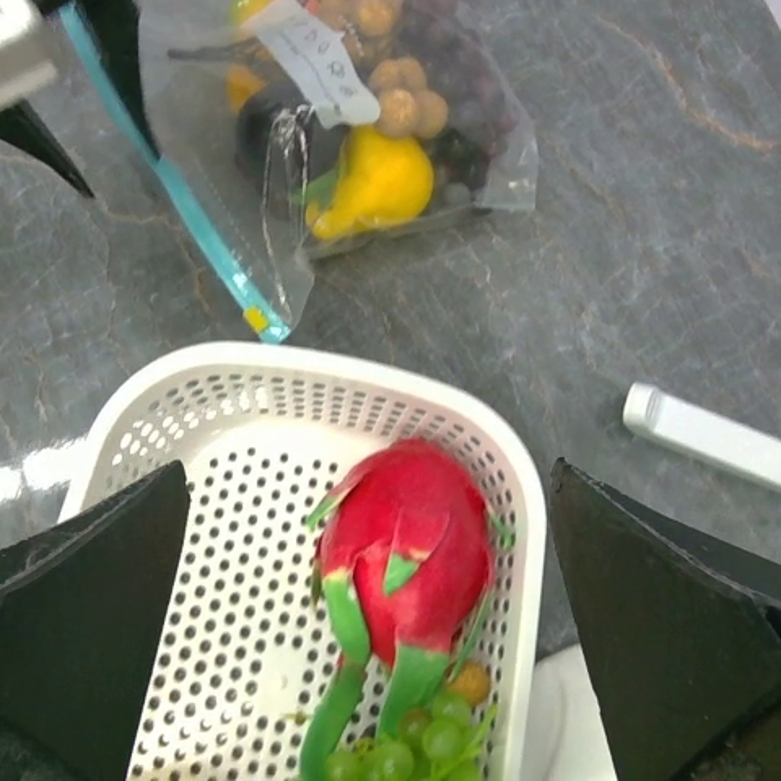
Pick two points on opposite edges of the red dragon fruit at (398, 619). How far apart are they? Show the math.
Physical span ≈ 14.8 cm
Edge pixels: (395, 729), (404, 439)
Span in the image = √((404 − 395)² + (729 − 439)²) = 290 px
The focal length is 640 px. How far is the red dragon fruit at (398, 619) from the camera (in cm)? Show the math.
Distance = focal length × physical span ÷ span in the image = 640 × 14.8 ÷ 290 = 32.7 cm
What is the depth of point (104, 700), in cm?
10.2
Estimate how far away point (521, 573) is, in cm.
32.5
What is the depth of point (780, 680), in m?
0.07
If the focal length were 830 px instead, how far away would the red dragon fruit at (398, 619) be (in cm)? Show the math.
Distance = focal length × physical span ÷ span in the image = 830 × 14.8 ÷ 290 = 42.4 cm
